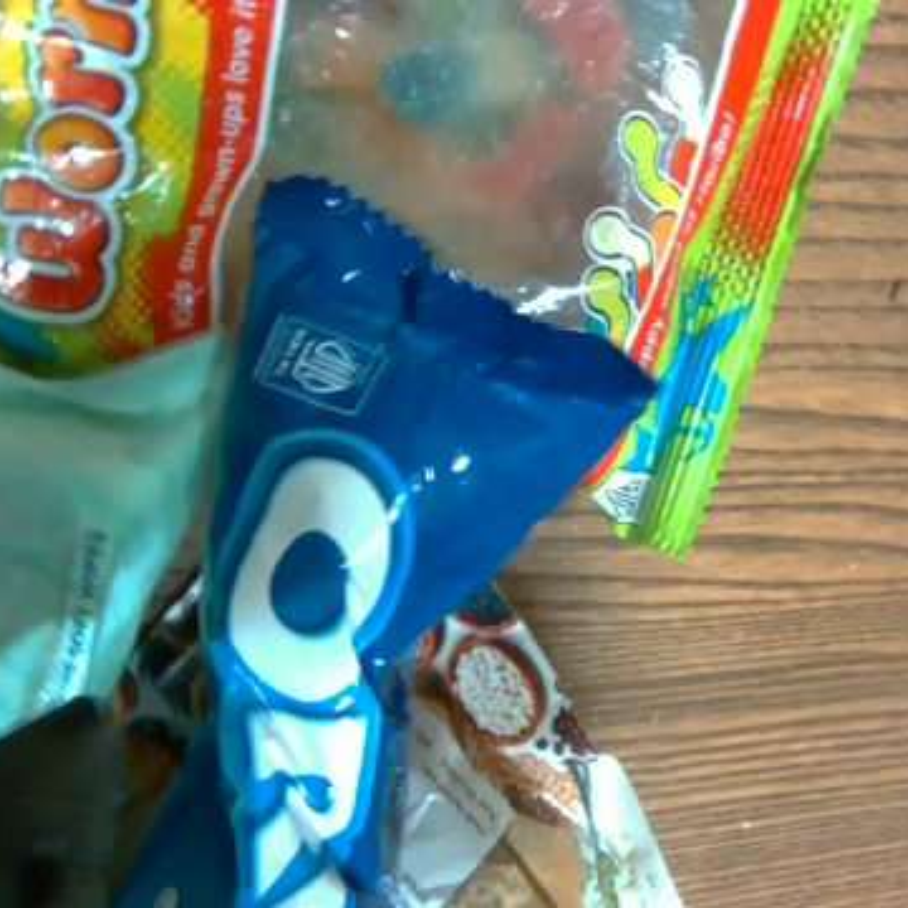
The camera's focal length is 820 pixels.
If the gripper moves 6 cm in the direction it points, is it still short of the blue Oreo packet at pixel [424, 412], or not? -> Nope
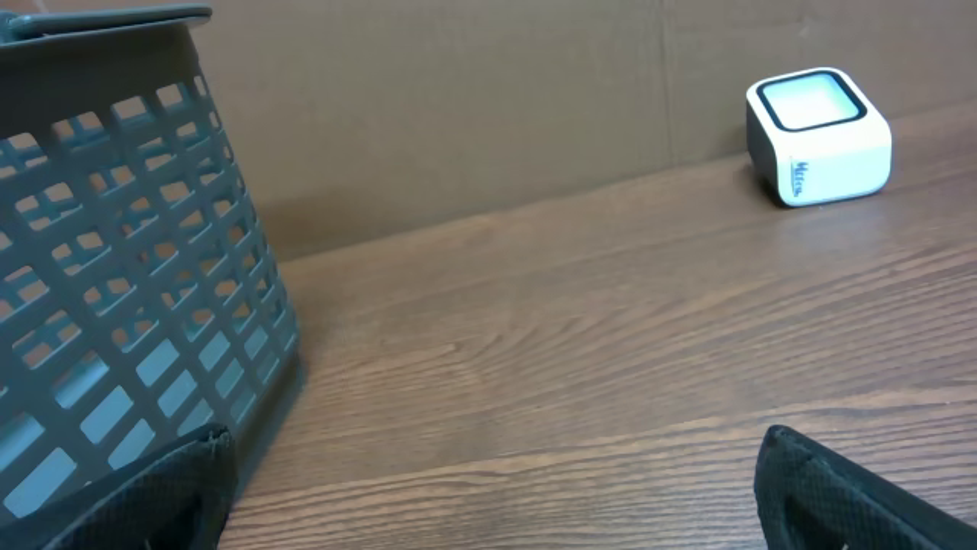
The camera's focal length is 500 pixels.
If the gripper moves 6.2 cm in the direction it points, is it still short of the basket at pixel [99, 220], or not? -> Yep
